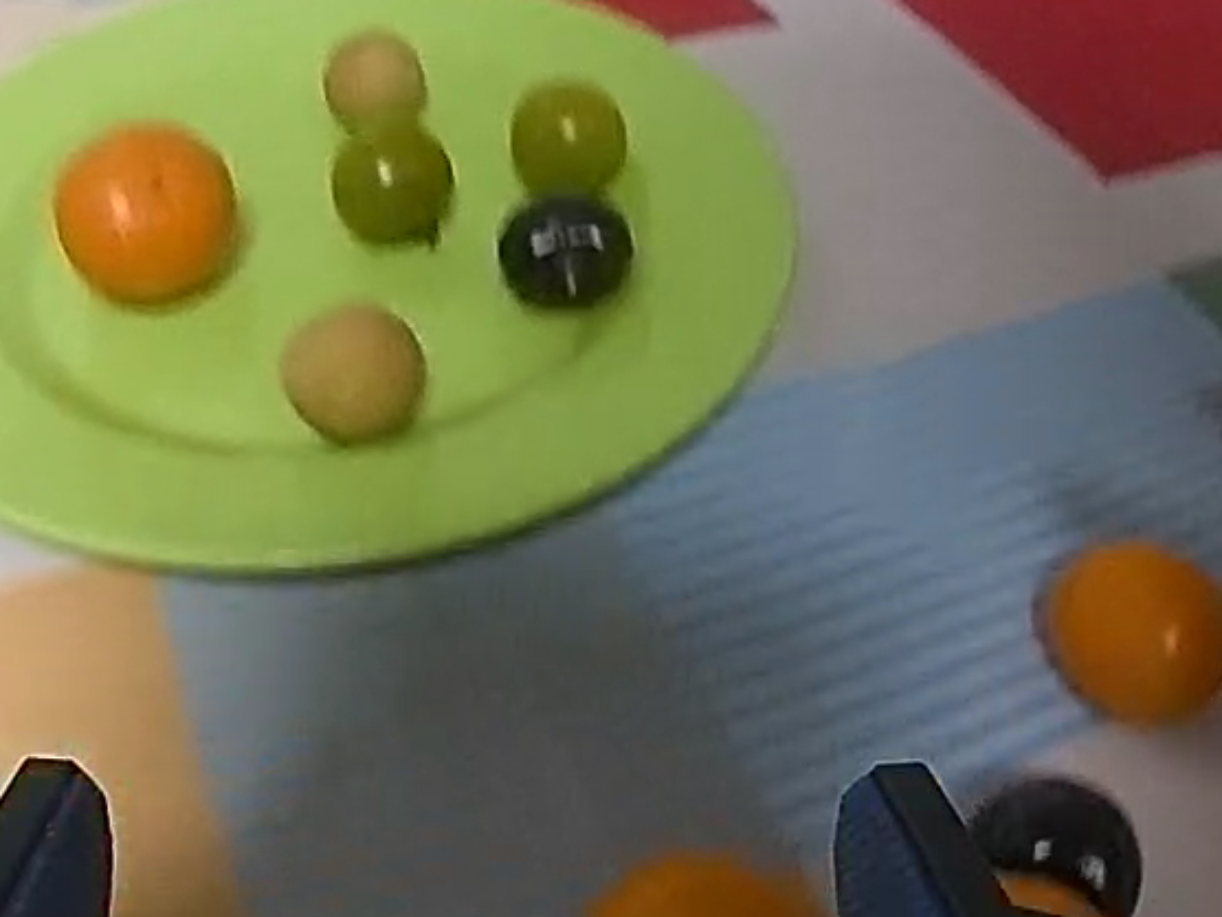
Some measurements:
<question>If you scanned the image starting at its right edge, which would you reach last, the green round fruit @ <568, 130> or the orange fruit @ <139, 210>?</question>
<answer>the orange fruit</answer>
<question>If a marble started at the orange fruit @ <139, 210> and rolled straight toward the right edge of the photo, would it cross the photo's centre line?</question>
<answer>yes</answer>
